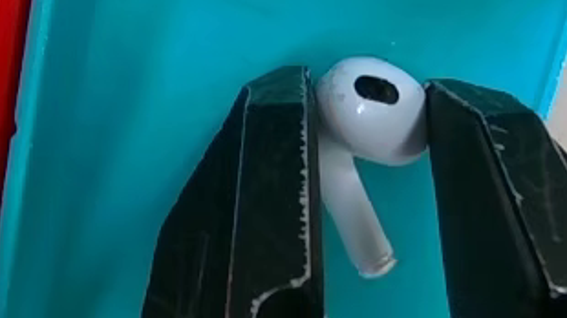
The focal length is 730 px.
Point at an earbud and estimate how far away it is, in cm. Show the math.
Pixel: (370, 106)
Endpoints: (368, 56), (377, 276)
Apparent size = √((377 - 368)² + (276 - 56)²) = 220 px
True size ≈ 3.1 cm
Depth = focal length · true size / apparent size = 730 · 3.1 / 220 = 10.3 cm
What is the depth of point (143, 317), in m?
0.060
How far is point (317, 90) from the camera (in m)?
0.096
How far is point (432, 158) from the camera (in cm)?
9.5
